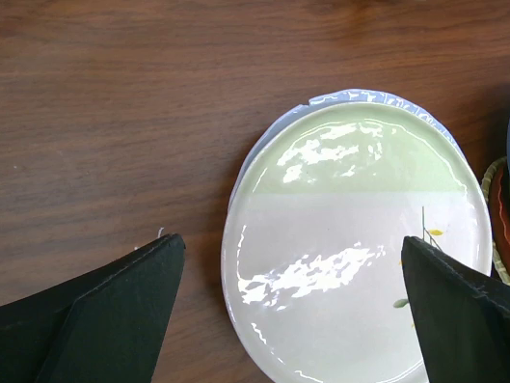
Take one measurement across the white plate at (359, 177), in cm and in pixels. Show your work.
Actual size ~ 20.5 cm
Opposite edges: (277, 382), (423, 121)
Size in pixels = sqrt((423 - 277)**2 + (382 - 121)**2) = 299 px
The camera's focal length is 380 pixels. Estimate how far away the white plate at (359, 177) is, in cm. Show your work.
Depth = focal length * actual size / size in pixels = 380 * 20.5 / 299 = 26.1 cm
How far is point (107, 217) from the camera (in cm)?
25.2
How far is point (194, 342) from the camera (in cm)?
26.8
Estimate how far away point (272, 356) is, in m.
0.229
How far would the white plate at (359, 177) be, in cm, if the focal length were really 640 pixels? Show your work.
Depth = focal length * actual size / size in pixels = 640 * 20.5 / 299 = 43.9 cm
